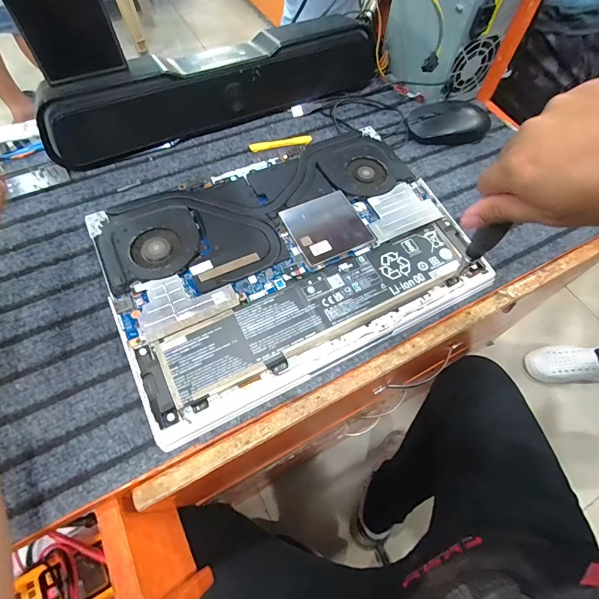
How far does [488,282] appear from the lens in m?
0.387

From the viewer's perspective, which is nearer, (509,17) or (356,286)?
(356,286)

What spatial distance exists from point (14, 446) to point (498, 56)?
0.687m

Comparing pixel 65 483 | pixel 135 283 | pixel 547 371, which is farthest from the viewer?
pixel 547 371

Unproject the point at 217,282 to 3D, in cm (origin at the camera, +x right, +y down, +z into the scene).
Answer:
(-7.7, -1.7, 36.0)

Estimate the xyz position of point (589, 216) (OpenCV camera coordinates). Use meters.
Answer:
(0.174, -0.050, 0.213)

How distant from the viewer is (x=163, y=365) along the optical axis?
1.063ft

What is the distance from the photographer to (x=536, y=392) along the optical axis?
3.725ft

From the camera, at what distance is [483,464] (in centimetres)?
53.1

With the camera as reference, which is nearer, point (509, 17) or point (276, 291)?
point (276, 291)

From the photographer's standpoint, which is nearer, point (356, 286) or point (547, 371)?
point (356, 286)

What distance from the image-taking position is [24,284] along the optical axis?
38.0 cm

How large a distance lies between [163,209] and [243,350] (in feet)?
0.593

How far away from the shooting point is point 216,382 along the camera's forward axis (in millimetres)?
319

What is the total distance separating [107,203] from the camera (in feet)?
1.403

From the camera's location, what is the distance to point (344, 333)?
34.6 cm

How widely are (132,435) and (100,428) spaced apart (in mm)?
27

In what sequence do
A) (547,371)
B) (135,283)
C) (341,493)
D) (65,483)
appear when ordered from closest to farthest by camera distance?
(65,483) < (135,283) < (341,493) < (547,371)

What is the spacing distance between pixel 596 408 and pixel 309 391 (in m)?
1.208

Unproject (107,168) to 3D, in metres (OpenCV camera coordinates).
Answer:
(-0.230, -0.158, 0.453)

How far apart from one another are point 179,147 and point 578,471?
134.9 cm

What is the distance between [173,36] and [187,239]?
2383mm

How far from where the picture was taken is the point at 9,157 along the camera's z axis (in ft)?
1.480
